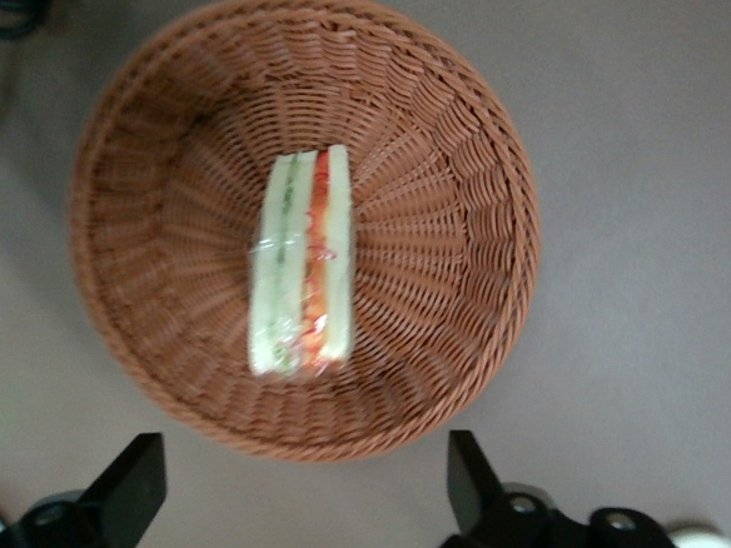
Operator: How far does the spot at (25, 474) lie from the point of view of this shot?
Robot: 42.8 cm
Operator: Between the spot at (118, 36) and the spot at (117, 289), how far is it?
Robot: 17.3 cm
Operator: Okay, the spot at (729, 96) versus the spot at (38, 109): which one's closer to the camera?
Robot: the spot at (729, 96)
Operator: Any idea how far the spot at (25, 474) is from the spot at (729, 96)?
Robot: 61.4 cm
